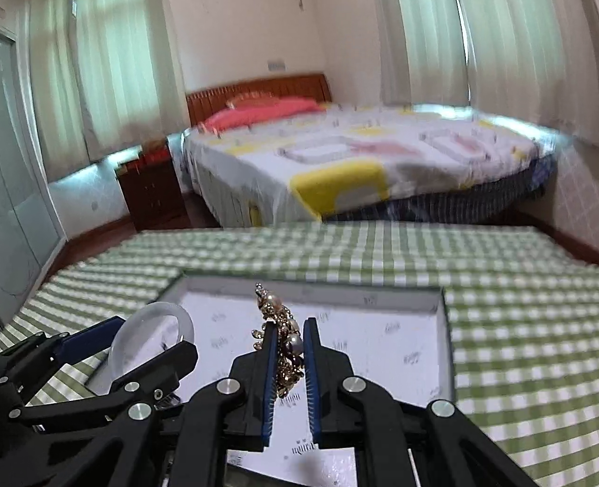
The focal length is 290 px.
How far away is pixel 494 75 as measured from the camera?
1.081 meters

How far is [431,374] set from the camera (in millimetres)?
221

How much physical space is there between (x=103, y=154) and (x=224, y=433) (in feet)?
8.191

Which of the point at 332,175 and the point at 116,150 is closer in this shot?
the point at 332,175

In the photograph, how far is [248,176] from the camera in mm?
732

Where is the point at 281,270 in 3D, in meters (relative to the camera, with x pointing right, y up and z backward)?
(-0.024, -0.037, -0.394)

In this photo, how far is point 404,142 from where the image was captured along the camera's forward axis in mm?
808

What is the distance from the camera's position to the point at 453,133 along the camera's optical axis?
94.8cm

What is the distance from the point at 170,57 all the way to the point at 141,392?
8.285ft

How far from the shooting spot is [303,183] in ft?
1.786

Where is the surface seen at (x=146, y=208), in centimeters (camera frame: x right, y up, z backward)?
(-117.1, 28.1, -198.8)

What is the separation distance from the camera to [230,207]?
1.018 metres

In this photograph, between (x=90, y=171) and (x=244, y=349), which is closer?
(x=244, y=349)

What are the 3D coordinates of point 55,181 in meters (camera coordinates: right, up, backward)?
(-2.089, 0.574, -1.783)

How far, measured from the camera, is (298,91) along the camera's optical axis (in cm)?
251.3

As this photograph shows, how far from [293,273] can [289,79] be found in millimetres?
2615

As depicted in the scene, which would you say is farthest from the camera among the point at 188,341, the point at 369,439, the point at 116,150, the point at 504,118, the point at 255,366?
the point at 116,150

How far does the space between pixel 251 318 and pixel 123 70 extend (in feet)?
8.137

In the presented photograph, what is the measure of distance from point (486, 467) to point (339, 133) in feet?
3.376

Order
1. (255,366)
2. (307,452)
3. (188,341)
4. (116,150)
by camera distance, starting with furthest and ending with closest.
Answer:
(116,150)
(307,452)
(188,341)
(255,366)

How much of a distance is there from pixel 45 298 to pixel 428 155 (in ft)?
3.292

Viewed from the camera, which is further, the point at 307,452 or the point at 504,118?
the point at 504,118

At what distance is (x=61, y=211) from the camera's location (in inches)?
74.90
